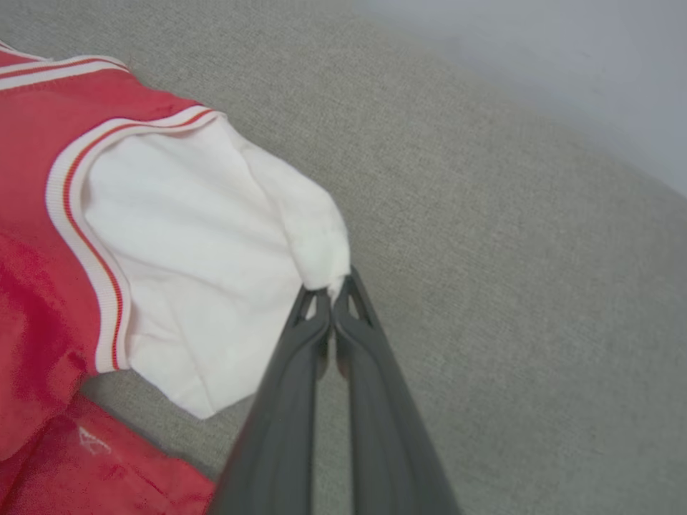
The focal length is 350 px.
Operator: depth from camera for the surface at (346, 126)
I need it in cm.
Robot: 22.3 cm
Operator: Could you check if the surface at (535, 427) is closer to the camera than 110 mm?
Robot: no
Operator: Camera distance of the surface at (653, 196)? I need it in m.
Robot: 0.278 m
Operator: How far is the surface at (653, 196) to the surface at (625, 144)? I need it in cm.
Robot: 17.1 cm
